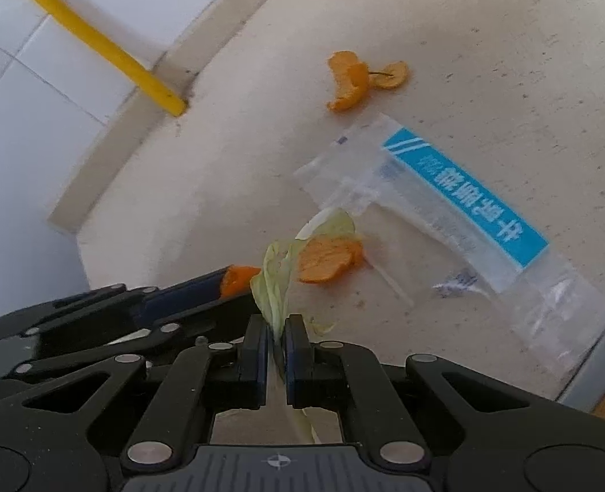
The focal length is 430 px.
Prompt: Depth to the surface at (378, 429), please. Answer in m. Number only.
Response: 0.064

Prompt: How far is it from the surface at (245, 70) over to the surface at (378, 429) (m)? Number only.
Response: 0.360

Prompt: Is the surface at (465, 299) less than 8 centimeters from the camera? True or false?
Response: False.

